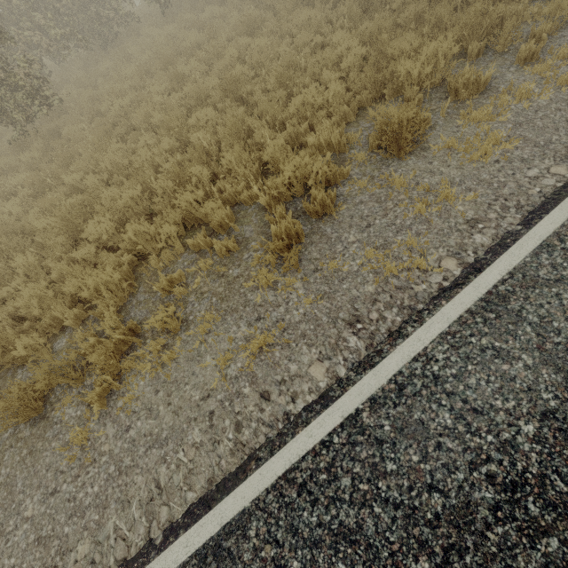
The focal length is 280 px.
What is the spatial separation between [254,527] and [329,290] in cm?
246

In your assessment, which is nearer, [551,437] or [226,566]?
[551,437]

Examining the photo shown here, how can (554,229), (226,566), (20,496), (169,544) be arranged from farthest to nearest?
1. (20,496)
2. (554,229)
3. (169,544)
4. (226,566)

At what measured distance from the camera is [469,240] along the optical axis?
341 centimetres

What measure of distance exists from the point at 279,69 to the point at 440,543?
8.01 m

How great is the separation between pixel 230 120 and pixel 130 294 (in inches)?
154

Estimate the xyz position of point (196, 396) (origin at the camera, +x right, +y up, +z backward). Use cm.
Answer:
(-103, -133, -335)

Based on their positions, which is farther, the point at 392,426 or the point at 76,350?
the point at 76,350

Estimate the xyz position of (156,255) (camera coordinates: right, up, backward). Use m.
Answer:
(-2.29, 0.52, -5.11)

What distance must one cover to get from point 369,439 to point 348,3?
10.3 m

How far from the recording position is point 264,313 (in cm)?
370

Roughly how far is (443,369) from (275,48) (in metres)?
9.29

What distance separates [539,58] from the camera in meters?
4.90

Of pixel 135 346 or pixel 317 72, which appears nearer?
pixel 135 346

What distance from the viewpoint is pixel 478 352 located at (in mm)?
2627

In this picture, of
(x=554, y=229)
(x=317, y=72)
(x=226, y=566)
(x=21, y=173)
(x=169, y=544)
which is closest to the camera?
(x=226, y=566)

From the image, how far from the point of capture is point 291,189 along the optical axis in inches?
178

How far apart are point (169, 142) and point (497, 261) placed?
6693 millimetres

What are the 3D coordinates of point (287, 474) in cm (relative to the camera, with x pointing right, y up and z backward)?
(4, -171, -255)

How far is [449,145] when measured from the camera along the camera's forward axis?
4215mm

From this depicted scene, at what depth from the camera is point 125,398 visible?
3.45 meters

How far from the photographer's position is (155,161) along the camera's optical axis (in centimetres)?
644

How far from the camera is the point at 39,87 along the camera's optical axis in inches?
351
